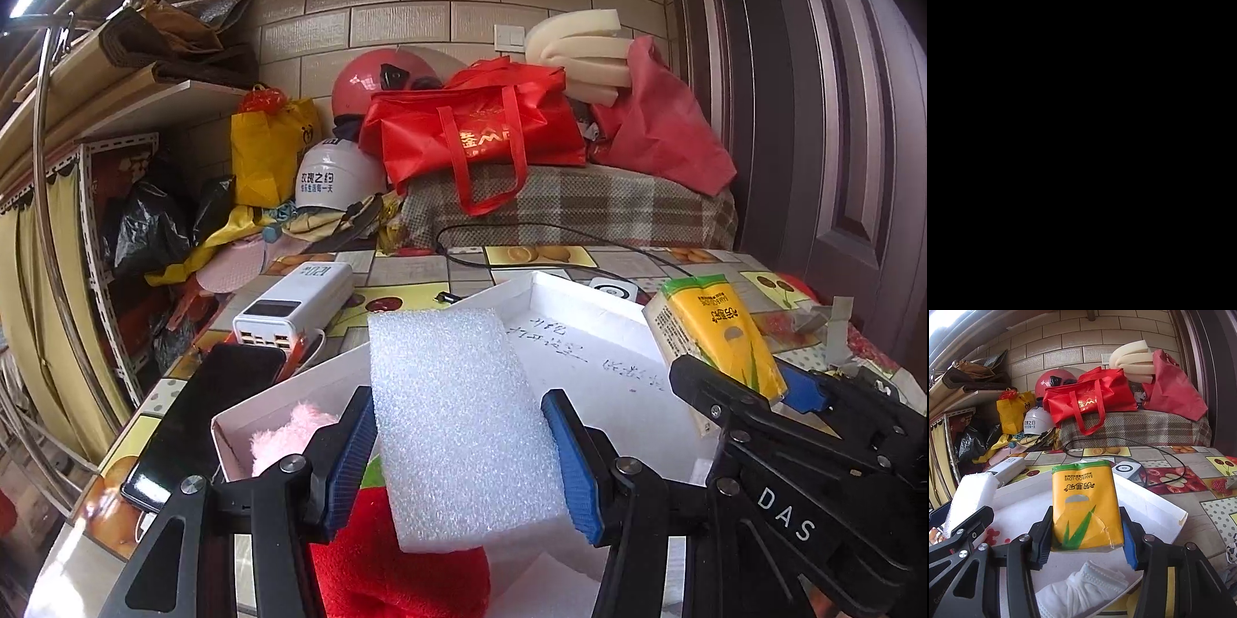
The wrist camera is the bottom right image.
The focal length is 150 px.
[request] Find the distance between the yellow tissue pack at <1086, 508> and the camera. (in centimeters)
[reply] 10.1 centimeters.
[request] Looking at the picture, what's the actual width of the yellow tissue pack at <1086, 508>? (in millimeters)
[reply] 48 millimeters.
